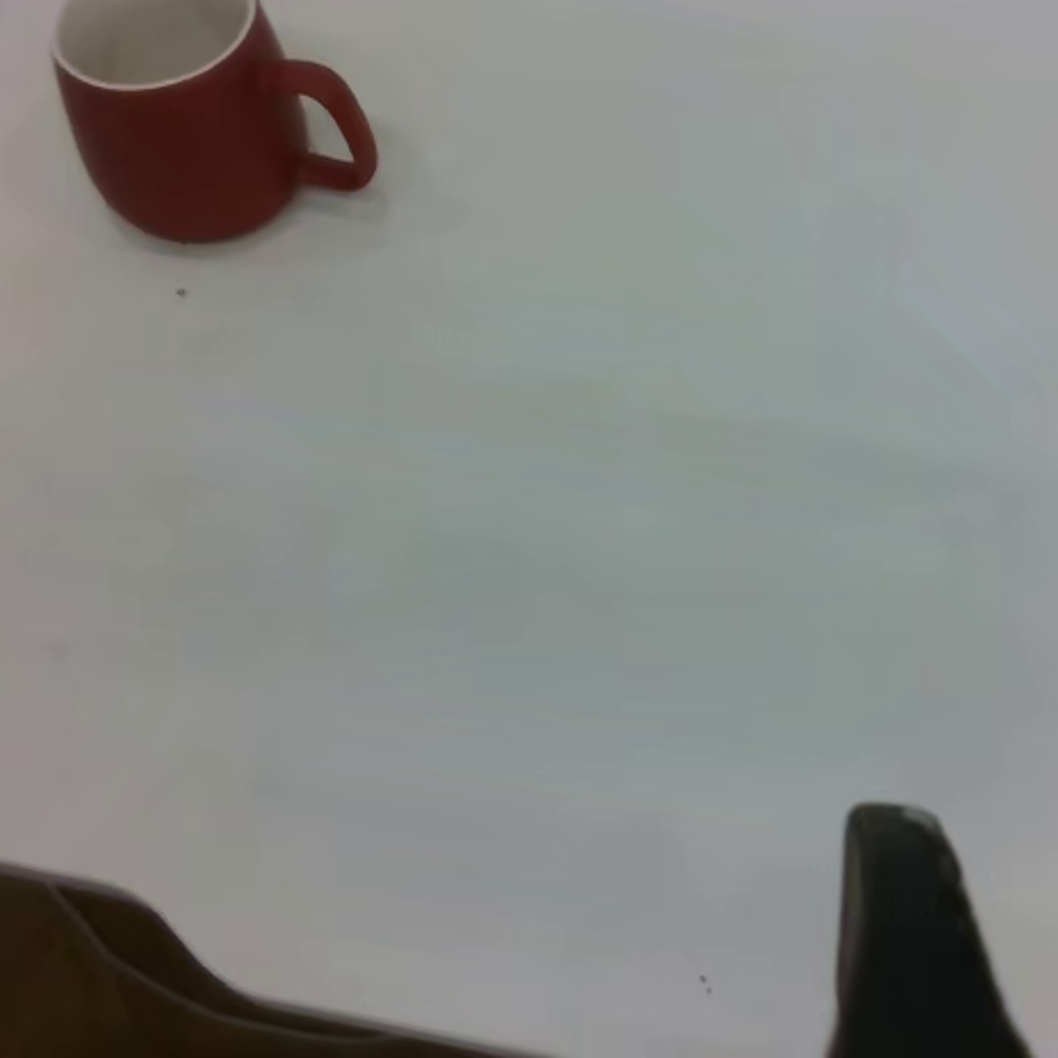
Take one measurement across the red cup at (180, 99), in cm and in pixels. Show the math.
Actual span ≈ 9.0 cm
Edge pixels: (75, 141), (285, 59)
Span in the image = sqrt((285 - 75)^2 + (141 - 59)^2) = 225 px
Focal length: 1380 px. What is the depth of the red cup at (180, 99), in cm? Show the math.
Distance from the camera = focal length * actual span / span in the image = 1380 * 9.0 / 225 = 55.2 cm
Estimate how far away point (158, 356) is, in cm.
57.0
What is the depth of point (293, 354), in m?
0.569
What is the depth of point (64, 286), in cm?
58.8
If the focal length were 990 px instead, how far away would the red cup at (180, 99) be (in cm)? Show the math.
Distance from the camera = focal length * actual span / span in the image = 990 * 9.0 / 225 = 39.6 cm
